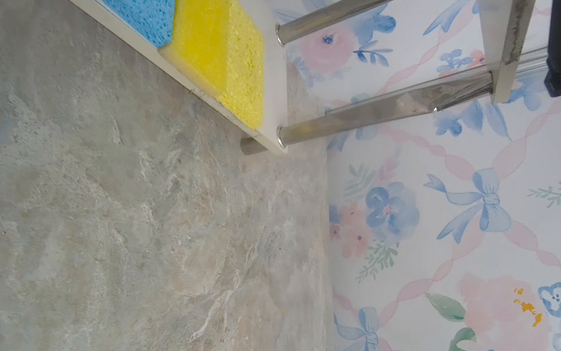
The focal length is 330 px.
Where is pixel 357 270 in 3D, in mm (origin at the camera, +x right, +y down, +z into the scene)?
(204, 239, 830)

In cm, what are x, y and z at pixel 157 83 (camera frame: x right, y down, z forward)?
(-13.6, -9.1, 38.3)

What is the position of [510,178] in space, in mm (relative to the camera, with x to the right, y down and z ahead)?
(523, 10, 728)

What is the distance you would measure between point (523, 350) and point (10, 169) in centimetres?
85.5

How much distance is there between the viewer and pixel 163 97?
0.388 m

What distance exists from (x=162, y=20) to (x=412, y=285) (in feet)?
2.376

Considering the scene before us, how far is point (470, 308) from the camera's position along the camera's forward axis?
0.681 metres

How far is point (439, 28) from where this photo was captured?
71.9 centimetres

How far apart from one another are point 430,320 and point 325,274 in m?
0.264

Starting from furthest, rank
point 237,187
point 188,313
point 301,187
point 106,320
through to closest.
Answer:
1. point 301,187
2. point 237,187
3. point 188,313
4. point 106,320

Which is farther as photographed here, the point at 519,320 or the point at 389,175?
the point at 389,175

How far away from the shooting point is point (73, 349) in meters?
0.245

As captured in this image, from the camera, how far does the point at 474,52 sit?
77.6cm

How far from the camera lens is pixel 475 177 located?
76.4 centimetres

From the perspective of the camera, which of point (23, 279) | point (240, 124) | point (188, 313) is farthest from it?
point (240, 124)

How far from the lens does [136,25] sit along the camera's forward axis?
27.7cm

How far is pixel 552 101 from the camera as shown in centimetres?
73.9

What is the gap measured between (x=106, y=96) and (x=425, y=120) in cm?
77.2

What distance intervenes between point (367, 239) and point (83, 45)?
2.363ft

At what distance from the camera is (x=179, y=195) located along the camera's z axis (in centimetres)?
37.9

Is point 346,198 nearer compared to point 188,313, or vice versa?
point 188,313

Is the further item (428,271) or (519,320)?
(428,271)

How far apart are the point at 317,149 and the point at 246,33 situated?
443mm
